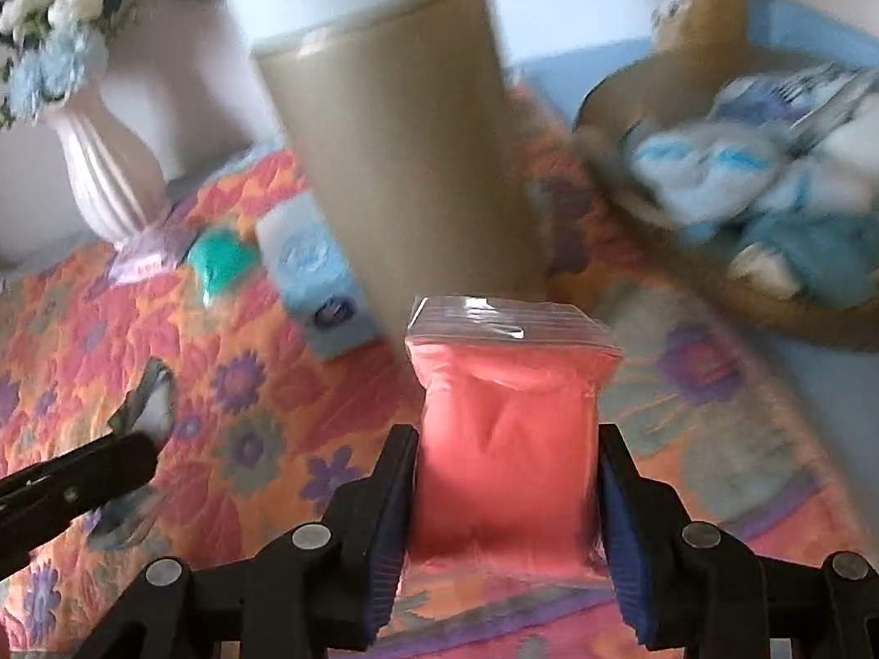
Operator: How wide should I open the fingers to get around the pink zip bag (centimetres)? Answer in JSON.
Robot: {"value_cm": 3.9}
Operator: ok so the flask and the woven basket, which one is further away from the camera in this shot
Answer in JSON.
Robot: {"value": "woven basket"}
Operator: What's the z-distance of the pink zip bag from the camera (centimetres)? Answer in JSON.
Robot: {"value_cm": 10.7}
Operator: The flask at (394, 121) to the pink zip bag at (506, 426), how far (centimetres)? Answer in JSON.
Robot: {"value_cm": 7.7}
